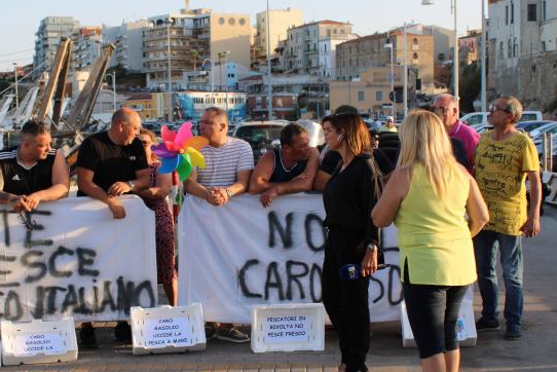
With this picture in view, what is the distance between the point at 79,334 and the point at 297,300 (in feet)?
6.33

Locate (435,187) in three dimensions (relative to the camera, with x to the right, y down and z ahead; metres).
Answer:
(0.87, 0.01, 4.94)

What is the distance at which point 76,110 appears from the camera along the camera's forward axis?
1124 inches

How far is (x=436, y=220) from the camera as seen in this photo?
4.97 metres

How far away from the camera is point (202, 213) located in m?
7.38

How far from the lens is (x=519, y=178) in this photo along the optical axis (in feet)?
23.5

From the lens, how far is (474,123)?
42.8 metres

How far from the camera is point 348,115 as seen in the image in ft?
19.4

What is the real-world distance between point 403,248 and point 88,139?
10.6 feet

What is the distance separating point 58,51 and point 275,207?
22.2m

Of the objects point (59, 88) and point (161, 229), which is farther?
point (59, 88)

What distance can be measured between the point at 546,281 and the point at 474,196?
500 centimetres

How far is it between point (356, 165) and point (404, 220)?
0.80 metres

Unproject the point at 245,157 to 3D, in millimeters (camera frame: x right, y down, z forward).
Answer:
(-286, -241, 7458)

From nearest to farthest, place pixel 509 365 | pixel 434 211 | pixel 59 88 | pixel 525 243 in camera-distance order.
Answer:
pixel 434 211, pixel 509 365, pixel 525 243, pixel 59 88

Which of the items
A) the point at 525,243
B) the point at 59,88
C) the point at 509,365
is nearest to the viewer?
the point at 509,365

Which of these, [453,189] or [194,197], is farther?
[194,197]

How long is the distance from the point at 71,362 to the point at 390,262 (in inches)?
110

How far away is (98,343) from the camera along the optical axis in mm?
7447

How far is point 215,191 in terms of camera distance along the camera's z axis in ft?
23.3

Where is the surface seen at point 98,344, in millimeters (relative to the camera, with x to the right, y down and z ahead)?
(-1548, 1365, 7397)

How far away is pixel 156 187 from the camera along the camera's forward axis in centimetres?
748

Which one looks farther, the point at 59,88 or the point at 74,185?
the point at 59,88
